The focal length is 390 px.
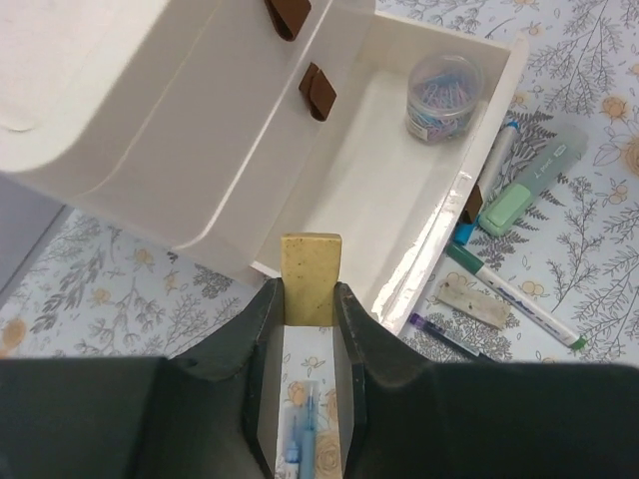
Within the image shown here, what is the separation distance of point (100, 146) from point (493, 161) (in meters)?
0.314

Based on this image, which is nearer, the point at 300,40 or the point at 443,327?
the point at 300,40

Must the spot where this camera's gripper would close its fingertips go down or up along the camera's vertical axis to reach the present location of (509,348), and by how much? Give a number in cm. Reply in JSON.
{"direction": "down", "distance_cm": 6.6}

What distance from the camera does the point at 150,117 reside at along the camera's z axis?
0.507ft

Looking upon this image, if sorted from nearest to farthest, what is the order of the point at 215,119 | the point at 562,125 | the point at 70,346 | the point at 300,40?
the point at 215,119 < the point at 300,40 < the point at 562,125 < the point at 70,346

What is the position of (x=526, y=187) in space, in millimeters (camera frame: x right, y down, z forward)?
(180, -47, 325)

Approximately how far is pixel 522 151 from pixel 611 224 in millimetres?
93

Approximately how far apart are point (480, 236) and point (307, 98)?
0.628ft

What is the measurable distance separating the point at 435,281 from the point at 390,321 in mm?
95

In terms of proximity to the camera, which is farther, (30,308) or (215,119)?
(30,308)

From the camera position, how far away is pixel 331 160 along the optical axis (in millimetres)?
375

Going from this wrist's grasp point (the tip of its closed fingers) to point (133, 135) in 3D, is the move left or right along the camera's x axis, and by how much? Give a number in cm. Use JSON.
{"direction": "left", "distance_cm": 6.8}

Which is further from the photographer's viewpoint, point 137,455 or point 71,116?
point 71,116

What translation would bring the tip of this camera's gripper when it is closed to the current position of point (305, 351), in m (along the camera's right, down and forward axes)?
(-0.004, 0.077, 0.192)

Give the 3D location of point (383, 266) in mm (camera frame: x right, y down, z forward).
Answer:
(63, 21, 344)

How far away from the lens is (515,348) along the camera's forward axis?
0.309 meters

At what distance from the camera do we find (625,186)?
32.5 centimetres

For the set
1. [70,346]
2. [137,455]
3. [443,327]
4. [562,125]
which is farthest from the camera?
[70,346]

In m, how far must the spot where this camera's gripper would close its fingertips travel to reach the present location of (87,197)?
0.094

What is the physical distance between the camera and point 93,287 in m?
0.400

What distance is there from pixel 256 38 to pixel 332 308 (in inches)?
5.88

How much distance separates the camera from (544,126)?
0.352 metres

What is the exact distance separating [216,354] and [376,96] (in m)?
0.363

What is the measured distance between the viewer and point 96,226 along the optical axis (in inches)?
16.52

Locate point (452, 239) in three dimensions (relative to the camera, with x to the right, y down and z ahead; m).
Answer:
(0.122, -0.004, 0.338)

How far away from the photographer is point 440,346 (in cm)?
32.1

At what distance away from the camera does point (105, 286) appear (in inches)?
15.65
